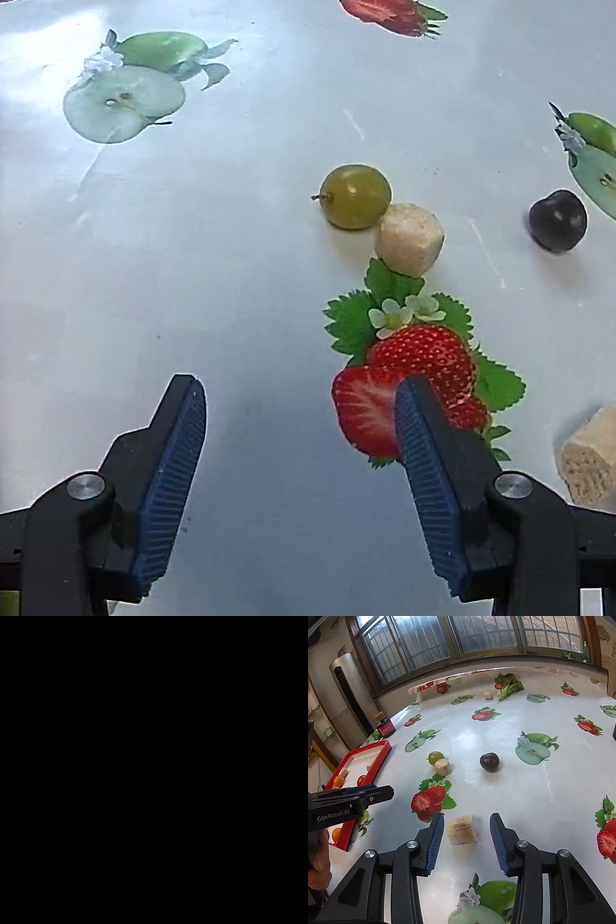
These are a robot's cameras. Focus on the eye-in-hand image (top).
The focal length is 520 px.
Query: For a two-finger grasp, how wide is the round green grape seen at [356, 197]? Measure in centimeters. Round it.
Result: 3 centimeters.
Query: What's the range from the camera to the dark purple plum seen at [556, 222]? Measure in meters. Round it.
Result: 0.21 meters.
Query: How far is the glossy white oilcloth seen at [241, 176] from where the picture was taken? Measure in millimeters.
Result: 216 millimeters.
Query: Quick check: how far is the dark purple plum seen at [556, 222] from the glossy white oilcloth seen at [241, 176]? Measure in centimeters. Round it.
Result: 14 centimeters.
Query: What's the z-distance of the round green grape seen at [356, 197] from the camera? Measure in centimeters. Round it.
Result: 19 centimeters.
